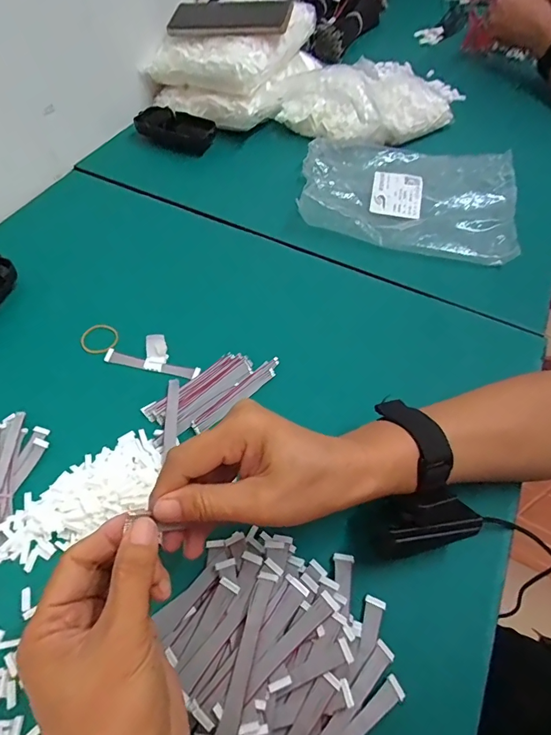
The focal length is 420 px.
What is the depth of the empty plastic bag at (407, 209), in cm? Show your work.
Edges: (297, 199), (515, 214)
Actual size ≈ 26.8 cm
Size in the image = √((515 - 297)² + (214 - 199)²) = 219 px
Depth = focal length × actual size / size in the image = 420 × 26.8 / 219 = 51.4 cm
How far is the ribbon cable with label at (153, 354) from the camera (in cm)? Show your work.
Edges: (106, 351), (200, 371)
Actual size ≈ 8.8 cm
Size in the image = √((200 - 106)² + (371 - 351)²) = 96 px
Depth = focal length × actual size / size in the image = 420 × 8.8 / 96 = 38.5 cm
